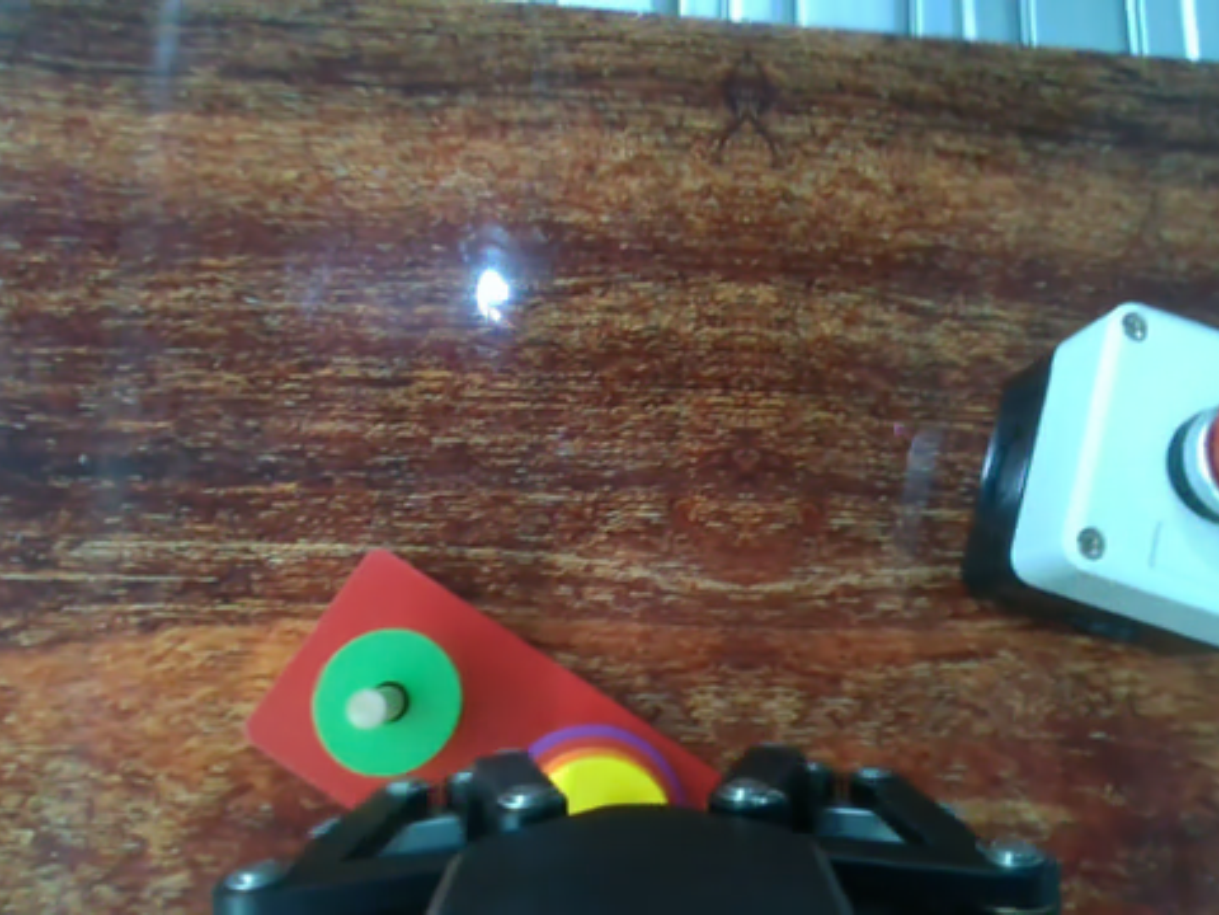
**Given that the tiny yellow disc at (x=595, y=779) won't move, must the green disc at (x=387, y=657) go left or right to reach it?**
Right.

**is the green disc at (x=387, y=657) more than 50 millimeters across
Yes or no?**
No.

